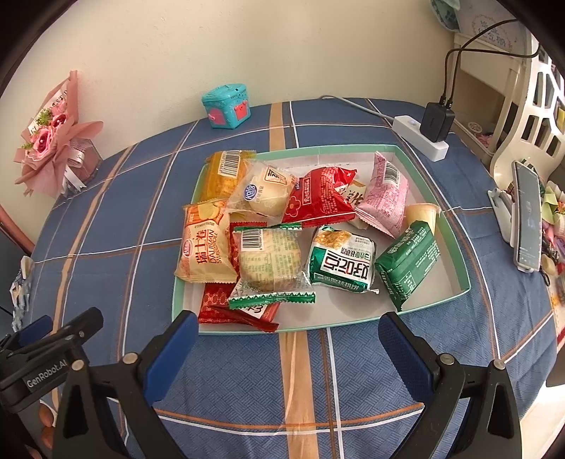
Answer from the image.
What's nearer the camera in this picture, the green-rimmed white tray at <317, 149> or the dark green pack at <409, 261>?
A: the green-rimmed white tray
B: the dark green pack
B
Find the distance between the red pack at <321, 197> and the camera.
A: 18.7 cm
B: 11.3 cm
A
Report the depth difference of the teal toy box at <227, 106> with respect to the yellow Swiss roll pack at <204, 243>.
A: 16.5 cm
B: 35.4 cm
A
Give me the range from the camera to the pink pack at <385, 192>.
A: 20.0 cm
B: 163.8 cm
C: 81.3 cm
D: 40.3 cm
A
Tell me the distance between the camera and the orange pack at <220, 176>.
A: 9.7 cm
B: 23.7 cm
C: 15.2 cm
B
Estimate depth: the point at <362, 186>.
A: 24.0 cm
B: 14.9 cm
A
